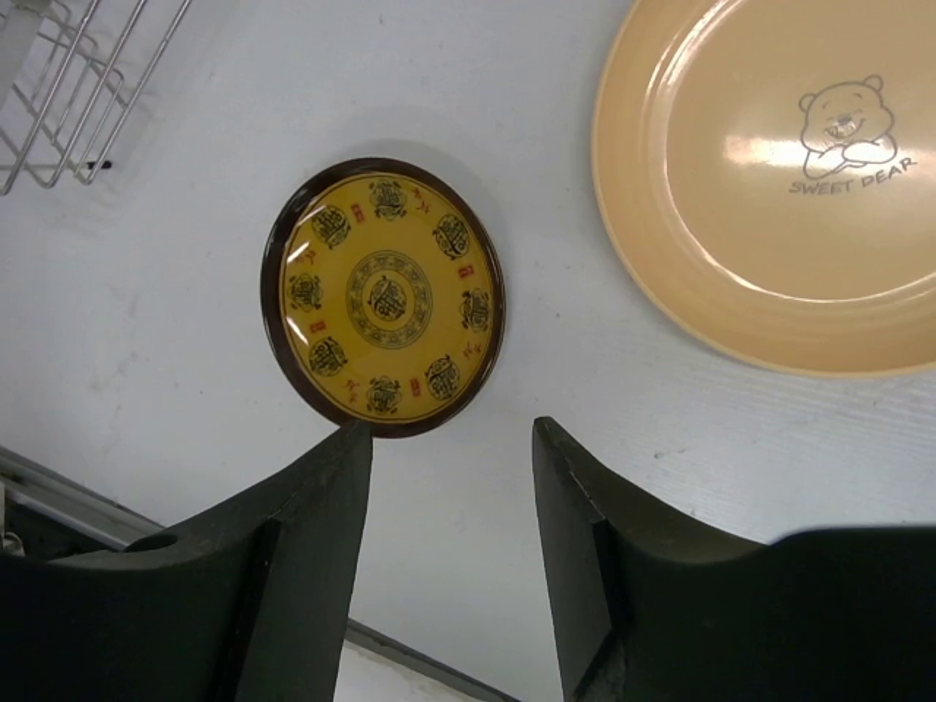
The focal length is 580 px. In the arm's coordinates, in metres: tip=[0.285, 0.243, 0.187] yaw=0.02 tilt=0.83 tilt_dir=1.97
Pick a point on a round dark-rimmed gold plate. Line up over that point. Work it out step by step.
Round dark-rimmed gold plate: pixel (382, 281)
Spot straight below the gripper: (579, 358)
Gap right in the image ≈ -0.107 m
Gap up in the image ≈ 0.040 m
Image right, in the arm's axes = (cos(yaw), sin(yaw)) = (cos(0.02), sin(0.02)) = (1.000, 0.020)
Image up, in the arm's axes = (-sin(yaw), cos(yaw)) = (-0.020, 1.000)
Move = gap right × image right + gap up × image up = -0.107 × (1.000, 0.020) + 0.040 × (-0.020, 1.000) = (-0.108, 0.038) m
Goal = tip + move = (0.285, 0.243) + (-0.108, 0.038) = (0.177, 0.281) m
Distance to move = √((-0.108)² + 0.038²) = 0.114 m
Lined up to begin with (within 0.02 m)? 0.114 ≥ 0.02, so no
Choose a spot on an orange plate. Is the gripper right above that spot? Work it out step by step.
Orange plate: pixel (765, 135)
Spot straight below the gripper: (579, 358)
Gap right in the image ≈ 0.081 m
Gap up in the image ≈ 0.099 m
Image right, in the arm's axes = (cos(yaw), sin(yaw)) = (cos(0.02), sin(0.02)) = (1.000, 0.020)
Image up, in the arm's axes = (-sin(yaw), cos(yaw)) = (-0.020, 1.000)
Move = gap right × image right + gap up × image up = 0.081 × (1.000, 0.020) + 0.099 × (-0.020, 1.000) = (0.079, 0.101) m
Goal = tip + move = (0.285, 0.243) + (0.079, 0.101) = (0.364, 0.344) m
Distance to move = √(0.079² + 0.101²) = 0.128 m
Lined up (within 0.02 m)? 0.128 ≥ 0.02, so no
